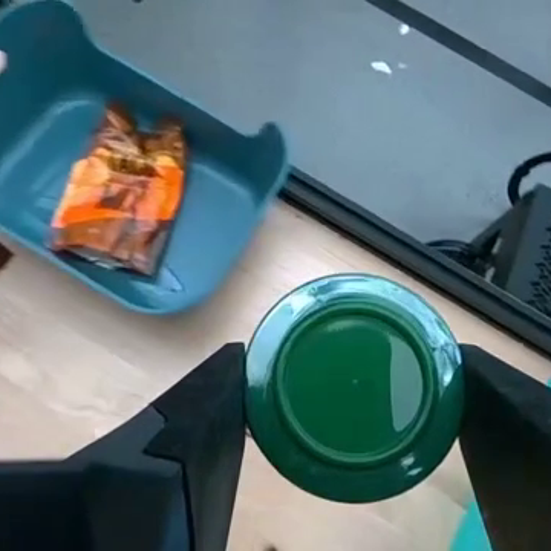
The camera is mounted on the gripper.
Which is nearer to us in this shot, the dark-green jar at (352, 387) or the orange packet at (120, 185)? The dark-green jar
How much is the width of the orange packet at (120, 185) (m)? 0.078 meters
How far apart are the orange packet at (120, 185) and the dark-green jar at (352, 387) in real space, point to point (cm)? 29.8 centimeters
